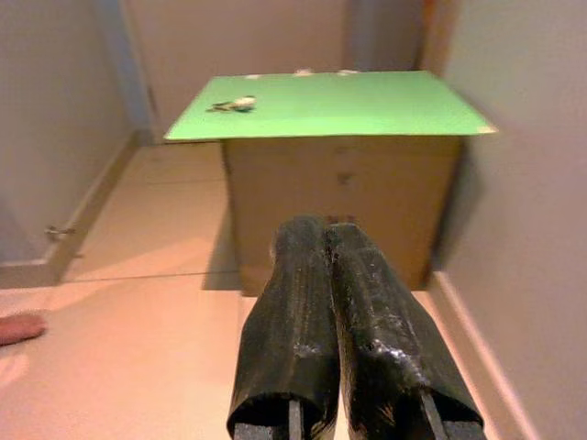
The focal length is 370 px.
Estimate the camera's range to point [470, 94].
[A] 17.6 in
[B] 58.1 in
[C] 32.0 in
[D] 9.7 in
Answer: C
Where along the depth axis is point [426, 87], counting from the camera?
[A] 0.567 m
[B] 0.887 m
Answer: B
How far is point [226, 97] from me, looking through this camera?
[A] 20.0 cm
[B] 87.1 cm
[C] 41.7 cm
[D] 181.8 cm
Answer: B
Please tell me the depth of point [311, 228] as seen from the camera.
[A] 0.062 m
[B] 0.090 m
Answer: B
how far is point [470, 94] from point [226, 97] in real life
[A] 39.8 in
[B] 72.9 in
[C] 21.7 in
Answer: C
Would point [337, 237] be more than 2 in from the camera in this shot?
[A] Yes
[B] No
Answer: A
